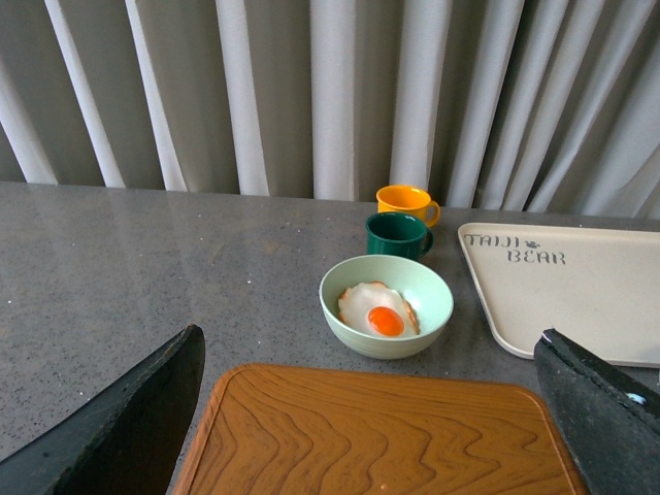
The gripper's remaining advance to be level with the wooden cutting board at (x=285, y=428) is 13.8 cm.
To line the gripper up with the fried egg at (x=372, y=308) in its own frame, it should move 3.7 cm right and 19.7 cm down.
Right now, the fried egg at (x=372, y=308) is 33.5 cm from the gripper tips.
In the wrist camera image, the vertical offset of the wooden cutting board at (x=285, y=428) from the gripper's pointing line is 21.7 cm down.
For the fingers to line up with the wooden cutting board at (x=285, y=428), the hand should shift 4.4 cm left.
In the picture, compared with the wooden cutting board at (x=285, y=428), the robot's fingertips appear higher.
